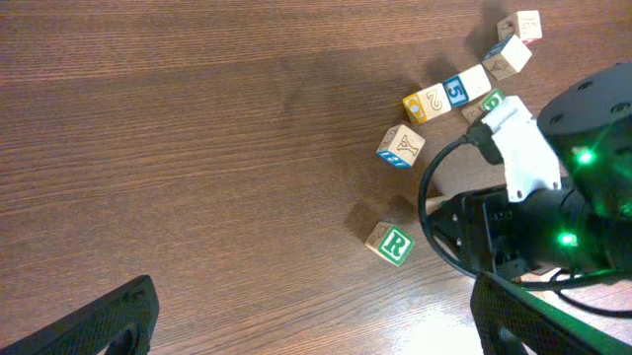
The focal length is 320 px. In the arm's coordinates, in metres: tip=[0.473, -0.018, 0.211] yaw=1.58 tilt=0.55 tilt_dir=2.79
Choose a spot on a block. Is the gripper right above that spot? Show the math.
Block: pixel (400, 147)
Where the gripper would land: (267, 224)
Gap right in the picture ≈ 0.124 m
Gap up in the picture ≈ 0.076 m
Picture right, in the arm's axes = (cos(yaw), sin(yaw)) = (cos(1.58), sin(1.58)) = (-0.009, 1.000)
Picture up, in the arm's axes = (-sin(yaw), cos(yaw)) = (-1.000, -0.009)
Move = gap right · picture right + gap up · picture up = 0.124 · (-0.009, 1.000) + 0.076 · (-1.000, -0.009) = (-0.077, 0.123) m
Goal = tip + move = (0.473, -0.018) + (-0.077, 0.123) = (0.396, 0.105) m
Distance to move = √((-0.077)² + 0.123²) = 0.145 m
Lined up (within 0.02 m)? 0.145 ≥ 0.02, so no
